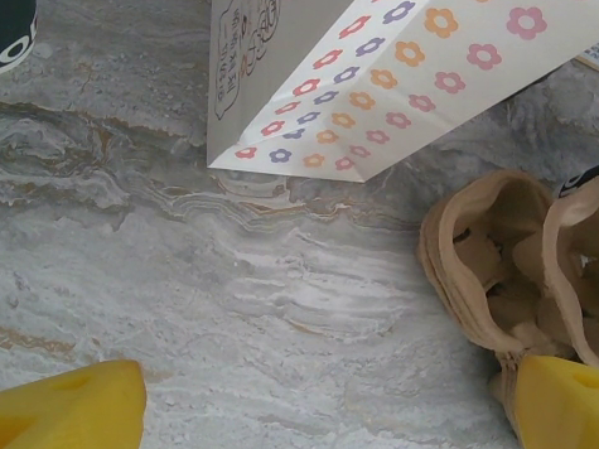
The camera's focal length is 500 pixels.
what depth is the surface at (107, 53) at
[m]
0.308 m
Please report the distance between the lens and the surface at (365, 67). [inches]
9.1 in
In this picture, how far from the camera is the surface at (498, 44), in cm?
18.9 cm
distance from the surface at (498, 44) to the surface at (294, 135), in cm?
13.5 cm
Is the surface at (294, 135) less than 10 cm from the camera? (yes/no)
no
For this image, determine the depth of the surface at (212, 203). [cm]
31.4 cm
